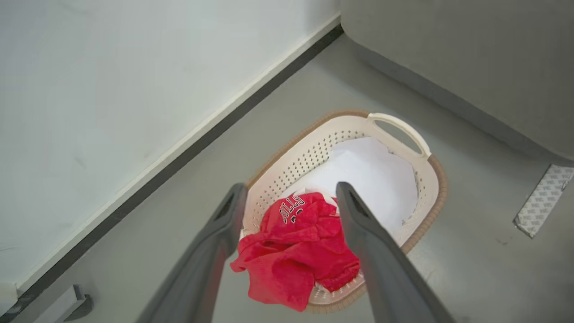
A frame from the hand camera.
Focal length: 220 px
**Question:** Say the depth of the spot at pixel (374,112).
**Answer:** 0.551 metres

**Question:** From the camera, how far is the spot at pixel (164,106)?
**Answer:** 0.471 metres

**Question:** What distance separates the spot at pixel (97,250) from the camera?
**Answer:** 0.557 metres

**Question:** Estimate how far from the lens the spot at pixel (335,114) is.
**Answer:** 0.389 metres

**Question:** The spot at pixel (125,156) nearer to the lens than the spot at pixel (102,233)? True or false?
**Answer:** True

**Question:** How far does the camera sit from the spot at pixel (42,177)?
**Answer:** 0.396 metres

